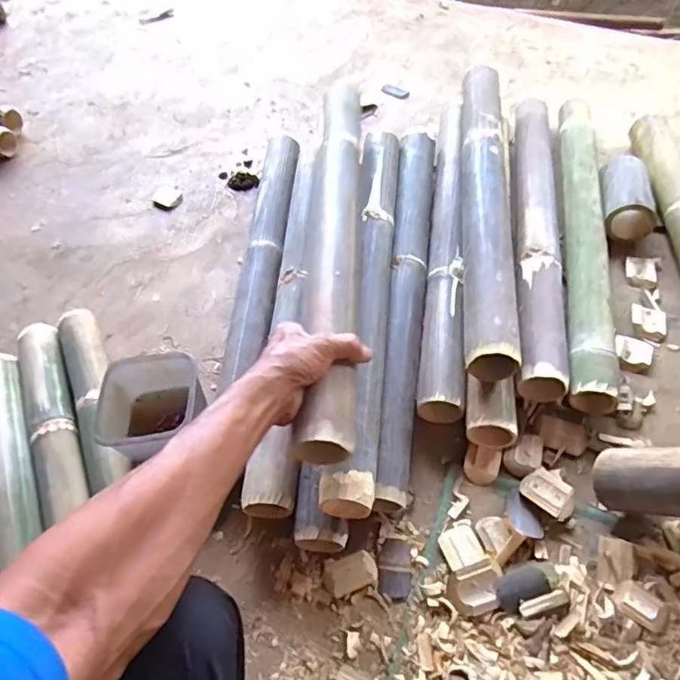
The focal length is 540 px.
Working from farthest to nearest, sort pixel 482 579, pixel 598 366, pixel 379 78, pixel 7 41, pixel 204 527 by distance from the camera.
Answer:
pixel 7 41, pixel 379 78, pixel 598 366, pixel 482 579, pixel 204 527

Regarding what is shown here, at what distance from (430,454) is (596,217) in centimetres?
44.9

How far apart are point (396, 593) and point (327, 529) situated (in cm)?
10.8

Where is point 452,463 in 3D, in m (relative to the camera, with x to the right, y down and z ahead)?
(0.142, 0.155, 0.680)

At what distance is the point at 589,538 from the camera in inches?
23.89

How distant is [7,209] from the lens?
1.030 meters

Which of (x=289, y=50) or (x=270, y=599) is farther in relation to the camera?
(x=289, y=50)

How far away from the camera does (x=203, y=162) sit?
3.492ft

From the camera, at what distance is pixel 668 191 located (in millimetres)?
859

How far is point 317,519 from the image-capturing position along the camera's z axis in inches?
23.31

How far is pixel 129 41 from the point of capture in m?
1.355

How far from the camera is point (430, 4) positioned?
1374mm

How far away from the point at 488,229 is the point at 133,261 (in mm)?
594

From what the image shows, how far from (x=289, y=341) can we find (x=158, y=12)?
1.322 metres

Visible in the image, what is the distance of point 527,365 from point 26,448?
2.104 feet

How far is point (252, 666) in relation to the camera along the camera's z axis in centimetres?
57.3

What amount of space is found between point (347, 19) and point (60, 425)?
1198 millimetres

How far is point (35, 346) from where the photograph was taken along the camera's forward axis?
0.769m

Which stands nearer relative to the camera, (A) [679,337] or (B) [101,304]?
(A) [679,337]

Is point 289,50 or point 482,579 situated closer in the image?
point 482,579

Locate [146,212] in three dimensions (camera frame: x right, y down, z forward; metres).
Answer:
(-0.358, -0.235, 0.998)

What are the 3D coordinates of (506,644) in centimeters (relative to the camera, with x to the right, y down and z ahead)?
(17.3, 31.7, 56.2)

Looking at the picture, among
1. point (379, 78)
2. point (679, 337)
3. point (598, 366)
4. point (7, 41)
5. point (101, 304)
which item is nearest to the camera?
point (598, 366)
